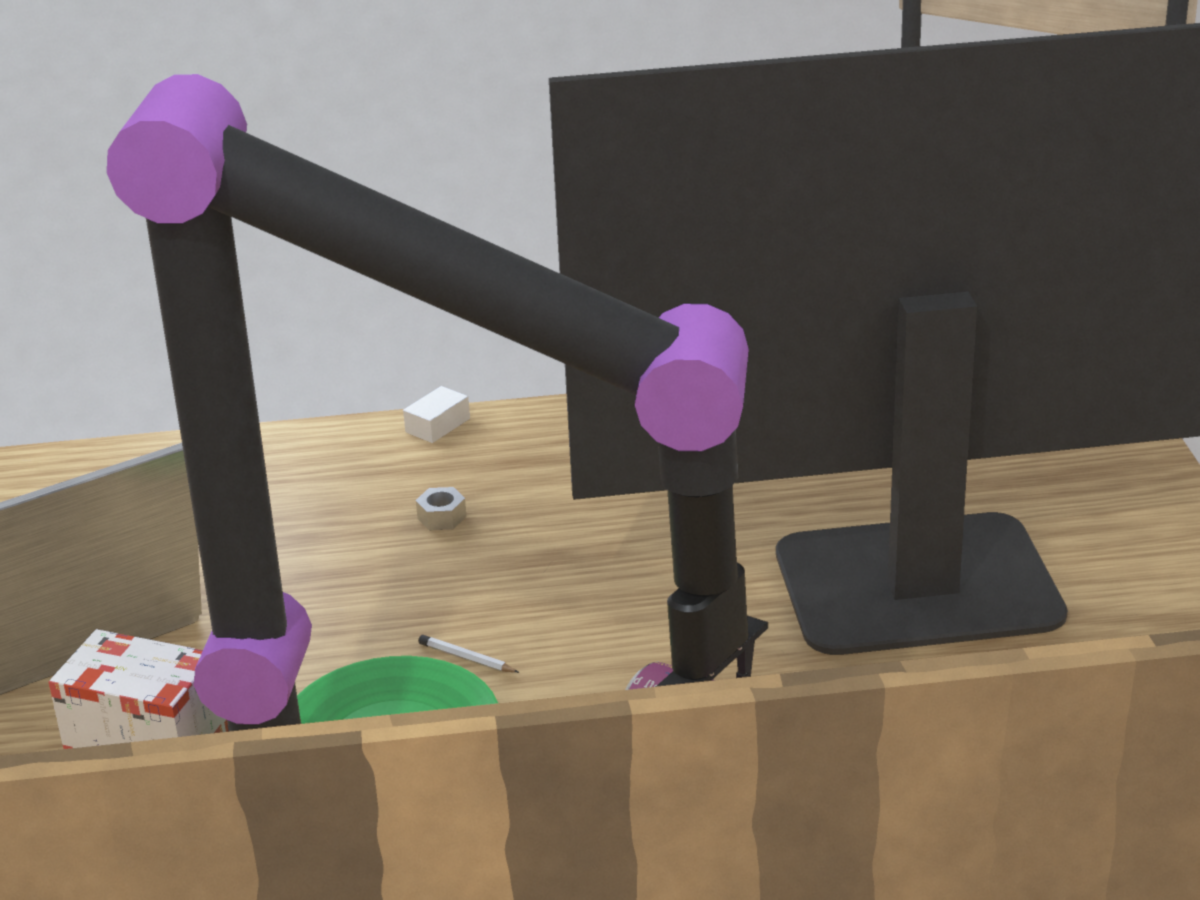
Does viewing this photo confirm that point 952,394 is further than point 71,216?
No

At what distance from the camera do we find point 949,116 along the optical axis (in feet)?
5.04

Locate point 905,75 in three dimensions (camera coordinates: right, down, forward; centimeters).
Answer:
(22.2, -27.2, 151.6)

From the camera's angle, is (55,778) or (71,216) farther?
(71,216)

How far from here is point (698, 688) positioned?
1.05 m

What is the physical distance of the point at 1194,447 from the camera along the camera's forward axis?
3.07 m

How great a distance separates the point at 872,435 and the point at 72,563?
2.105 ft

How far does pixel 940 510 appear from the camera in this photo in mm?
1690

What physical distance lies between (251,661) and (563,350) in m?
0.31

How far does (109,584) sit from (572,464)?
38.4 centimetres

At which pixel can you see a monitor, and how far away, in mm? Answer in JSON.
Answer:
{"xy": [902, 288], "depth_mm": 1609}

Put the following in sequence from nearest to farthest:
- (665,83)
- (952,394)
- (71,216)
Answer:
(665,83) → (952,394) → (71,216)

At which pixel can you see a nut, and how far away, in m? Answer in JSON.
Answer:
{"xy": [441, 508], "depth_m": 1.859}

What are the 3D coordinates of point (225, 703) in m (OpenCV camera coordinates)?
(-0.249, 0.168, 1.385)

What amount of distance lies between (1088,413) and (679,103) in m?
0.44

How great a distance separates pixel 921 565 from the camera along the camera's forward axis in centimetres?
171.7

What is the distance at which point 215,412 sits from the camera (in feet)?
4.19

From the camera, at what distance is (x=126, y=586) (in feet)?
5.53

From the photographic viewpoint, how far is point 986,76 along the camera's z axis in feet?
5.00
